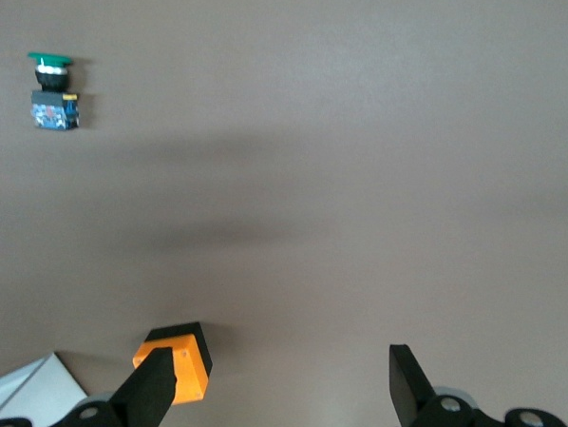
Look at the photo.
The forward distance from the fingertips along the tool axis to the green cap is 25 centimeters.
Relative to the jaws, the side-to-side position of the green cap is 27 centimeters left.
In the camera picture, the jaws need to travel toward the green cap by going up.
